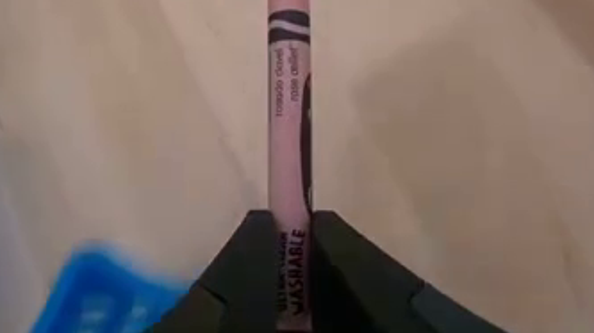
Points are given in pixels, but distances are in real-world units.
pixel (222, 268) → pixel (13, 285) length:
7 in
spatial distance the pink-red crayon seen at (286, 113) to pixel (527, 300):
5 in
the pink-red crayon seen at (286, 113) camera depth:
4 in
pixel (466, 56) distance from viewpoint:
8 in
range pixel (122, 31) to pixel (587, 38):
6 in
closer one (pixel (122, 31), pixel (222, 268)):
pixel (222, 268)
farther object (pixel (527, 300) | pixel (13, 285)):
pixel (13, 285)
